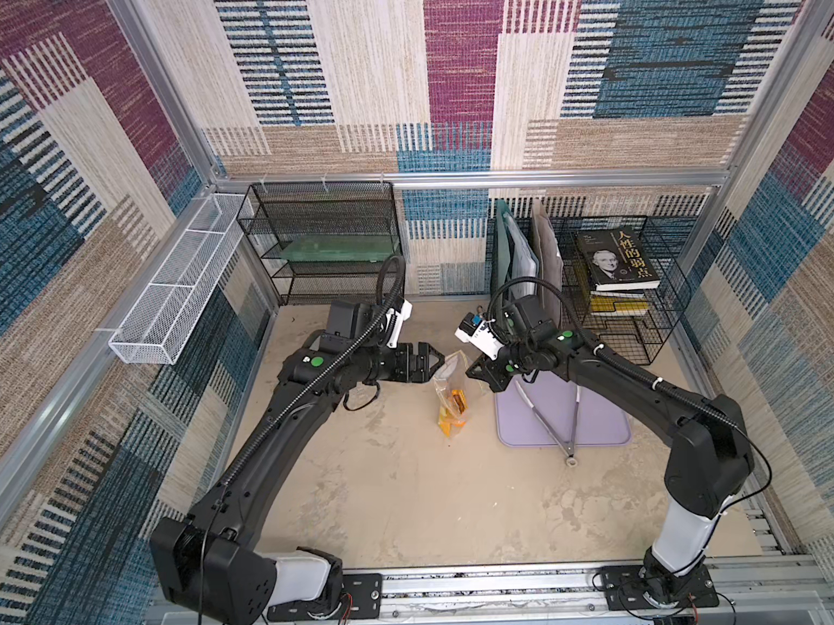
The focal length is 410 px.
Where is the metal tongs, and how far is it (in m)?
(571, 462), 0.891 m
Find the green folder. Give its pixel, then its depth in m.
(502, 223), 0.989 m
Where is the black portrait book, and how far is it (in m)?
(616, 260), 0.997 m
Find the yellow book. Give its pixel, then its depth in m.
(613, 303), 0.923 m
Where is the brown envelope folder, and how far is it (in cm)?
(548, 274), 102.4 cm
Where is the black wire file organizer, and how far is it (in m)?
(634, 277), 0.954 m
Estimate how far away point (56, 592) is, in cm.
57.9
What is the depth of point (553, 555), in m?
0.80
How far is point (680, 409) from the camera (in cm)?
50.3
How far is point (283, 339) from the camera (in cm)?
114.1
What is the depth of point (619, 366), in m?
0.56
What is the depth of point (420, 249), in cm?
114.8
